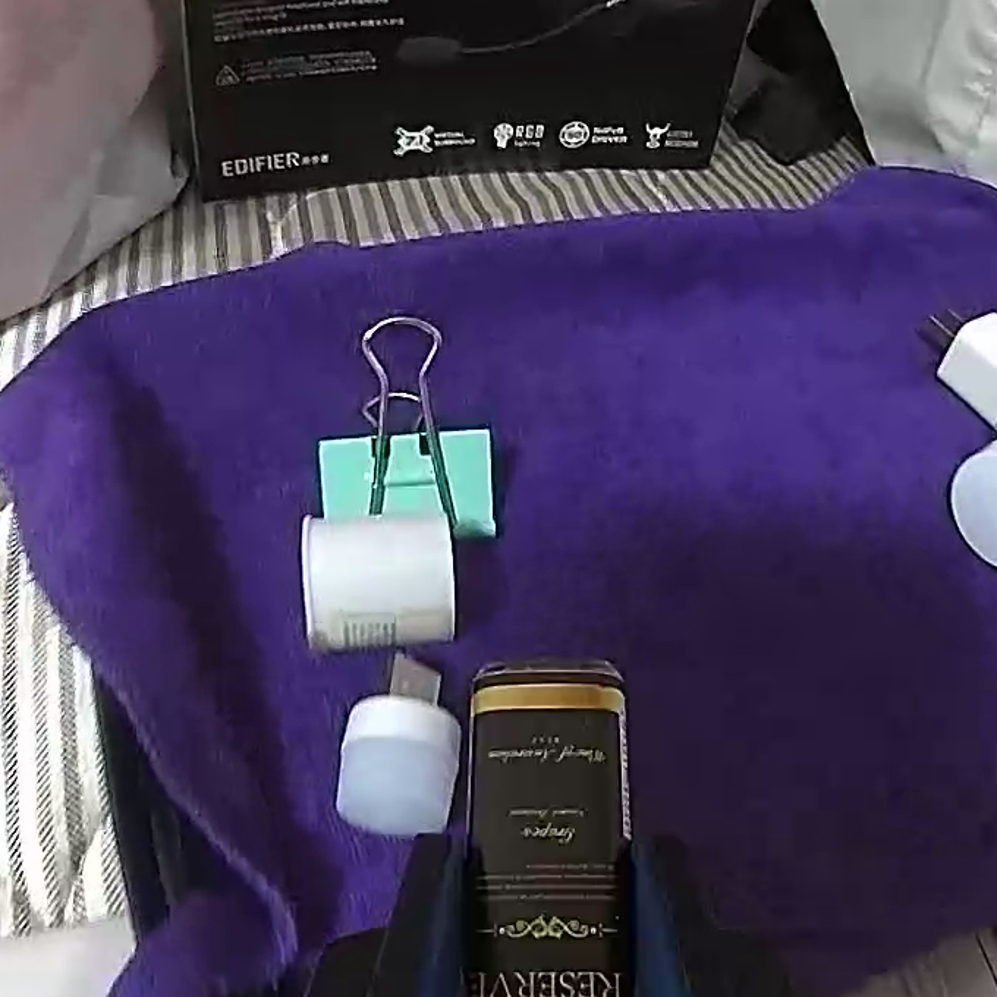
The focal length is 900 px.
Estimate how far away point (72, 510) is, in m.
0.173
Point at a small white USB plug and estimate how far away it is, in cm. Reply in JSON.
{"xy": [395, 755], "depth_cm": 16.6}
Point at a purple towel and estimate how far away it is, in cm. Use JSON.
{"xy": [707, 496], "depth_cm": 23.6}
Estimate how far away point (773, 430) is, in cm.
25.2
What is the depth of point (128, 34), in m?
0.214
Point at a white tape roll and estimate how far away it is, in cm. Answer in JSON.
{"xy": [380, 584], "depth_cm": 18.0}
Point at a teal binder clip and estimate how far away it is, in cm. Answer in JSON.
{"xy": [409, 474], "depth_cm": 20.8}
